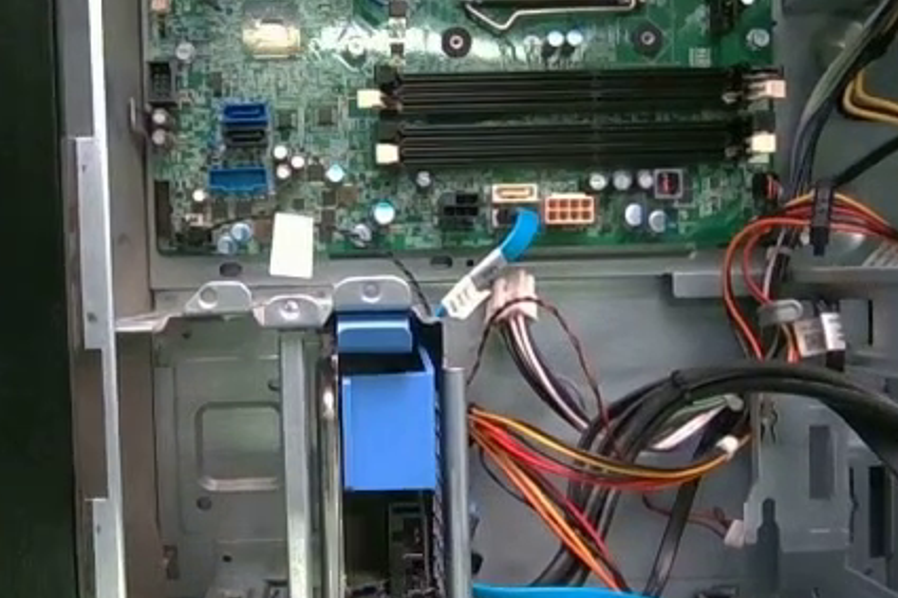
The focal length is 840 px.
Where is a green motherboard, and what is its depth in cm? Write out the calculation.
Pixel: (453, 9)
Opposite edges: (148, 24), (770, 24)
Size in the image = 770 - 148 = 622 px
Actual size: about 24.5 cm
Depth = focal length * actual size / size in the image = 840 * 24.5 / 622 = 33.1 cm
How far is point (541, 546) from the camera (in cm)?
34.6
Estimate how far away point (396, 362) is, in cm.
19.2
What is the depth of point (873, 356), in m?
0.28
